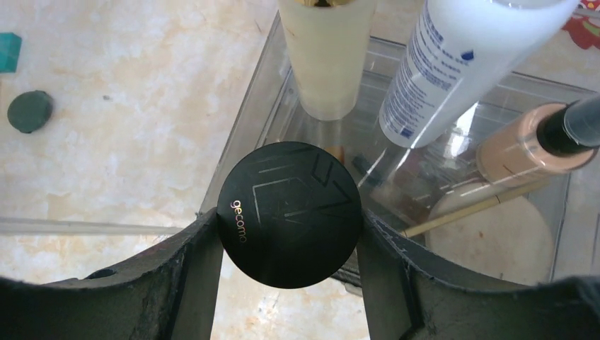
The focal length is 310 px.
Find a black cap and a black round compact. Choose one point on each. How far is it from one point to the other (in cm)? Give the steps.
Black cap: at (569, 130), depth ≈ 13.6 cm
Black round compact: at (290, 212), depth ≈ 13.0 cm
Offset across the image ≈ 13.0 cm
Depth offset = 13.6 − 13.0 = 0.6 cm
Straight-line distance = √(offset across the image² + depth offset²) = √(13.0² + 0.6²) = 13.0 cm
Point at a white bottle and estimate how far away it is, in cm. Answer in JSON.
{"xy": [475, 37], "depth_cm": 9.7}
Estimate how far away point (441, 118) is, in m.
0.16
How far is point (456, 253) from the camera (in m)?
0.23
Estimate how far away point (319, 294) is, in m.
0.30
